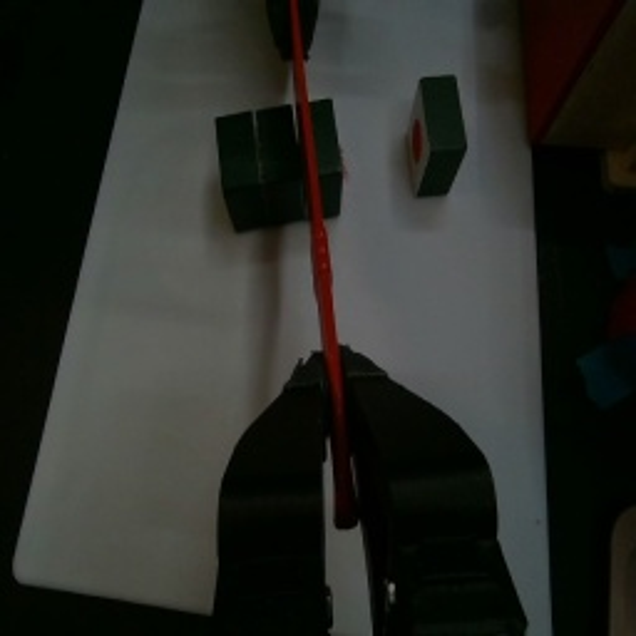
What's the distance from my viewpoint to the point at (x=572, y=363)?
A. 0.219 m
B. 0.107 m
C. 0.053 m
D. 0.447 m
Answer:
A.
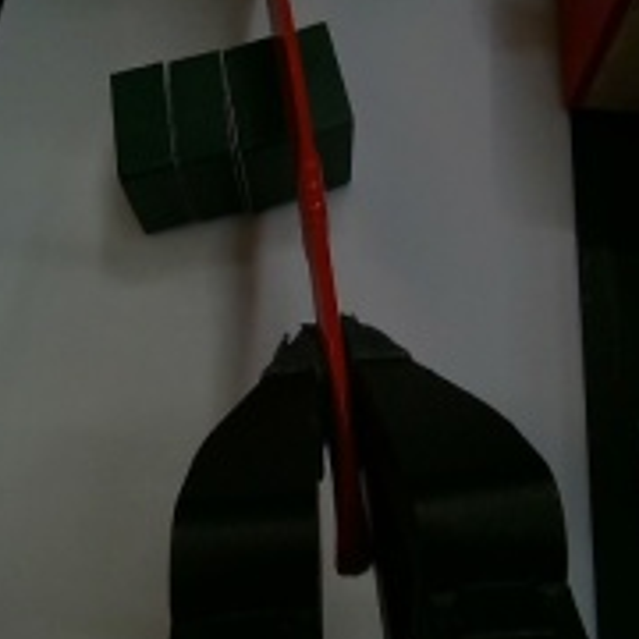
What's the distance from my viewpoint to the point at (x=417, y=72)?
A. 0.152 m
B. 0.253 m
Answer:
B.
